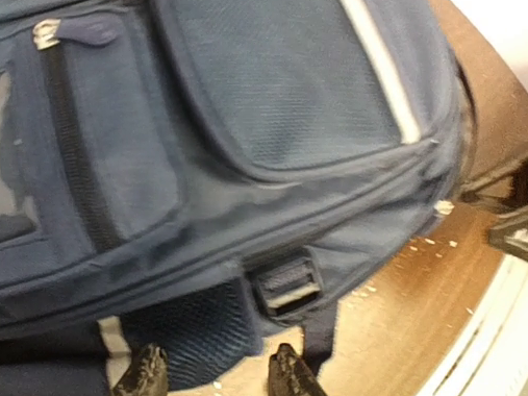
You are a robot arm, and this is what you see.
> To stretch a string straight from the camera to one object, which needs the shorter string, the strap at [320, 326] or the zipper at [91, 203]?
the zipper
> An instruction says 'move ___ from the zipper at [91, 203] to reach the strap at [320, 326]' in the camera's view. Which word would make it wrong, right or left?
left
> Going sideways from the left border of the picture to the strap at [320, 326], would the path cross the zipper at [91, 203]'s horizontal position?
yes
